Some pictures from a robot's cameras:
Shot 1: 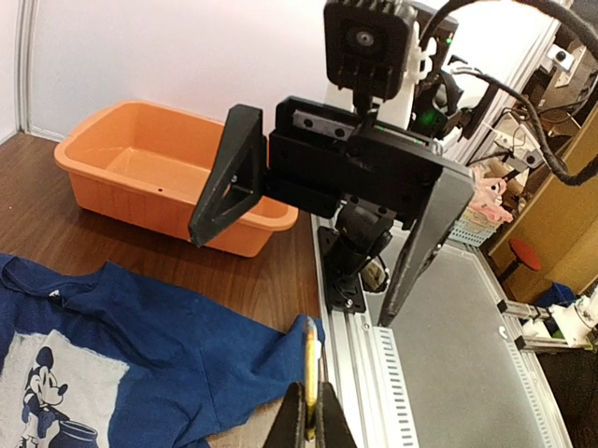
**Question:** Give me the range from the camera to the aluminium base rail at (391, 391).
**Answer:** Estimated at 402 millimeters.

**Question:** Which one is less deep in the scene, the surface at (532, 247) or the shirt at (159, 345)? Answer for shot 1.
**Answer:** That would be the shirt at (159, 345).

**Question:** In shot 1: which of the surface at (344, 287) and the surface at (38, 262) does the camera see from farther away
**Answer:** The farther one is the surface at (344, 287).

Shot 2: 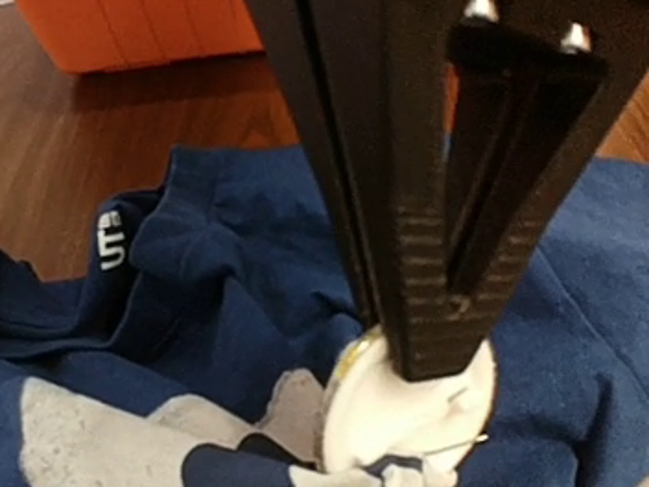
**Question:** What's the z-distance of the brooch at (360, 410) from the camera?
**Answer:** It's 108 millimeters away.

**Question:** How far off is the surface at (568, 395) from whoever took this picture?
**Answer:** 185 millimeters from the camera.

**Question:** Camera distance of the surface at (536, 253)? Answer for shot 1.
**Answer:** It's roughly 2246 millimeters from the lens.

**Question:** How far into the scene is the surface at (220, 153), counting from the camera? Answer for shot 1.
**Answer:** The camera is 151 millimeters from the surface at (220, 153).

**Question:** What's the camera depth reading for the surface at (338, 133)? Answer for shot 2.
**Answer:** 98 millimeters, roughly.

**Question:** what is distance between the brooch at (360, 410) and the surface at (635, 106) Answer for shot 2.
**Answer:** Somewhere around 297 millimeters.

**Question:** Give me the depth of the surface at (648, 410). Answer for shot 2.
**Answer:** 177 millimeters from the camera.

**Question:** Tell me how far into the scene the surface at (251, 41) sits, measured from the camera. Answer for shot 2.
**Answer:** That's 363 millimeters.

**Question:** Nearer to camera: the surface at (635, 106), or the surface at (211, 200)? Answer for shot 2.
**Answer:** the surface at (211, 200)

